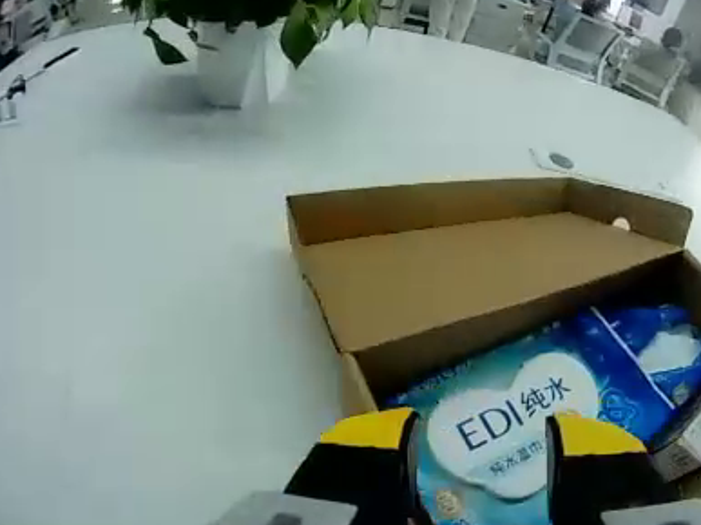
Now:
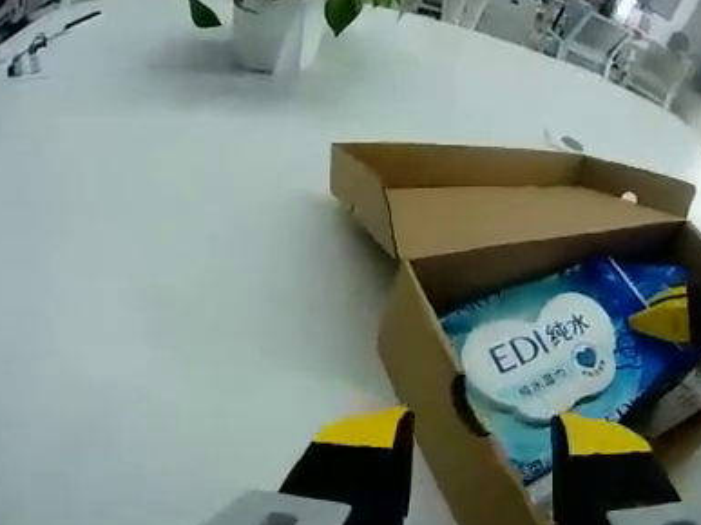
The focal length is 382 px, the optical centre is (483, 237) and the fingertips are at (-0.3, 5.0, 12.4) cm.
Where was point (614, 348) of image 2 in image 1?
[598, 411]
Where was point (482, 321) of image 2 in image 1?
[448, 393]
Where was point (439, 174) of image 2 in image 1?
[407, 218]
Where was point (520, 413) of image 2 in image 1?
[493, 491]
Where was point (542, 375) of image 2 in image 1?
[516, 450]
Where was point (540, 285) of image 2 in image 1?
[513, 348]
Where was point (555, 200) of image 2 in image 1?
[537, 233]
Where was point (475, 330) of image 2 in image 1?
[441, 404]
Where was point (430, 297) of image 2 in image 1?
[374, 385]
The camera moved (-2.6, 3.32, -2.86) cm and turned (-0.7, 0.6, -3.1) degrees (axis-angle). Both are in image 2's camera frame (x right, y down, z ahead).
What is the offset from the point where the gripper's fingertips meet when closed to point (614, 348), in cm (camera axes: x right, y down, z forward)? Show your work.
Match in image 1: (598, 411)
Lens distortion: too large to triangulate
Depth ≈ 24.4 cm
Right of the camera ≈ 9.0 cm
Down from the camera ≈ 7.6 cm
Offset = (right, down, depth) − fingertips = (9.0, 7.6, 24.4) − (-0.3, 5.0, 12.4) = (9.3, 2.6, 12.0) cm
Between the fingers? no
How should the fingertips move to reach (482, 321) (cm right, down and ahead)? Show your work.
Match in image 1: (448, 393)
Lens distortion: too large to triangulate
Depth ≈ 23.3 cm
Right of the camera = (x − centre x) × depth ÷ focal length = (482 − 483) × 23.3 ÷ 382 = -0.1 cm
Down from the camera = (y − centre y) × depth ÷ focal length = (321 − 237) × 23.3 ÷ 382 = 5.1 cm
Offset = (right, down, depth) − fingertips = (-0.1, 5.1, 23.3) − (-0.3, 5.0, 12.4) = (0.2, 0.1, 10.9) cm
Between the fingers? no
